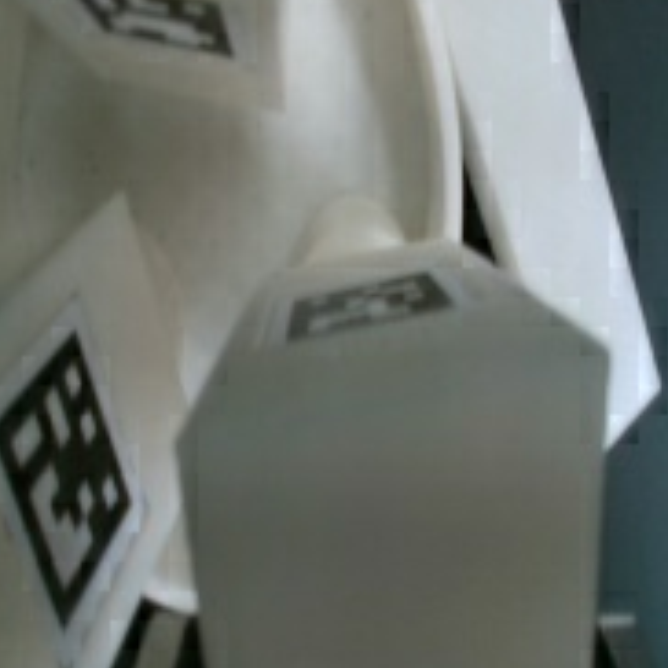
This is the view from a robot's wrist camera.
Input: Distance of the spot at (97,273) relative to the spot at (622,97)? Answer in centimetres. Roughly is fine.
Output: 13
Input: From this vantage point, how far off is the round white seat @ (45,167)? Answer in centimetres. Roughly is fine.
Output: 14
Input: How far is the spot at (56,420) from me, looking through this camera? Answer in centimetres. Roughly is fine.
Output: 10
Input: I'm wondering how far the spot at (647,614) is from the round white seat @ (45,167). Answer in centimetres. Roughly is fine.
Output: 18
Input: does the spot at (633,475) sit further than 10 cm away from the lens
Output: yes
